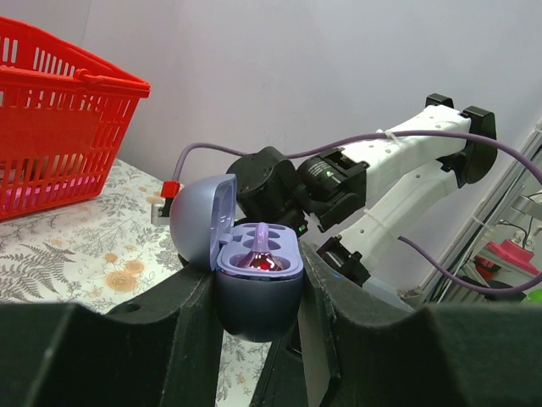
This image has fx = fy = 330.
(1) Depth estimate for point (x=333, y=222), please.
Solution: Around 38.4 cm.
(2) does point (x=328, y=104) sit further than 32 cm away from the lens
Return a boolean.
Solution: true
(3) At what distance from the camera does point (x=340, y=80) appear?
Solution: Maybe 71.4 cm.
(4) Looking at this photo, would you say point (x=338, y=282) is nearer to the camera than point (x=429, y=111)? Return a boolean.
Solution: true
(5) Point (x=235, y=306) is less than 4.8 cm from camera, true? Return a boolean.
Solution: false
